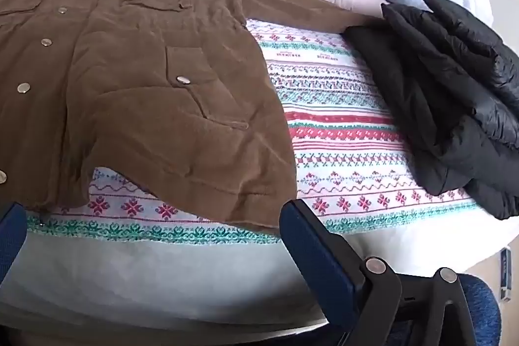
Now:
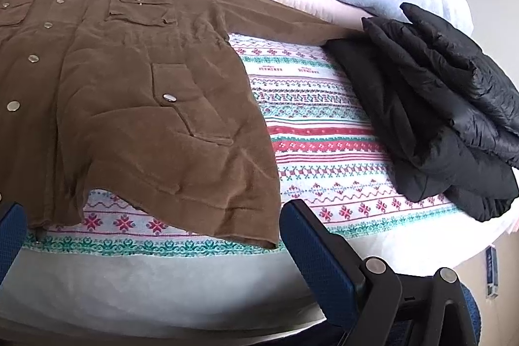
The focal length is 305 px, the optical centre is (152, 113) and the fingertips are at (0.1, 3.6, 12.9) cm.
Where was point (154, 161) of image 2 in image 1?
[163, 142]
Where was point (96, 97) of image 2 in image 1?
[106, 77]
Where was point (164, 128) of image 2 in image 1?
[175, 109]
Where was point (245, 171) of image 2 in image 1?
[260, 156]
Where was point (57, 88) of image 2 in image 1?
[68, 70]
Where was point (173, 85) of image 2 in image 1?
[187, 68]
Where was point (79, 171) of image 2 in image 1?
[84, 151]
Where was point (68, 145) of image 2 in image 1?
[74, 125]
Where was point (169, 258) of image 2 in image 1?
[177, 244]
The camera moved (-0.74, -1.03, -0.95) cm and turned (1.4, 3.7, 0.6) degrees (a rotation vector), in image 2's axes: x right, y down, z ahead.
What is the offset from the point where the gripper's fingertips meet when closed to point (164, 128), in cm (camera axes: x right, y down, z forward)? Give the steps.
In image 1: (175, 109)
Lens distortion: small
With the camera's turn undone = (175, 109) rotated by (-1.4, -3.7, -0.6) degrees = (155, 116)
Parallax in y = 116 - 128 = -12 px
Pixels from centre = 116 - 113 = 3 px
Depth = (focal length * move down - pixels from centre * move ahead) / parallax = (305 * (-1.03) - 3 * (-0.95)) / (-12) = (-314.15 - (-2.85)) / (-12) = -311.3 / (-12) = 25.9 cm
Right of the camera = (x - centre x) * depth / focal length = (164 - 152) * 25.9 / 305 = 1.0 cm
Down from the camera = (y - centre y) * depth / focal length = (128 - 113) * 25.9 / 305 = 1.3 cm
From the fingertips = (right, down, depth) - fingertips = (1.0, 1.3, 25.9) - (0.1, 3.6, 12.9) = (0.9, -2.3, 13.0) cm
Would the fingertips close on that exact spot? no
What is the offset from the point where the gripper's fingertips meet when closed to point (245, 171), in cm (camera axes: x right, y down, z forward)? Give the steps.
In image 1: (260, 156)
Lens distortion: small
With the camera's turn undone = (260, 156) rotated by (-1.4, -3.7, -0.6) degrees = (239, 162)
Parallax in y = 162 - 171 = -9 px, too small to triangulate
Depth ≈ 25.6 cm
Right of the camera ≈ 8.2 cm
Down from the camera ≈ 5.1 cm
From the fingertips = (right, down, depth) - fingertips = (8.2, 5.1, 25.6) - (0.1, 3.6, 12.9) = (8.1, 1.5, 12.7) cm
Would the fingertips close on that exact spot? no
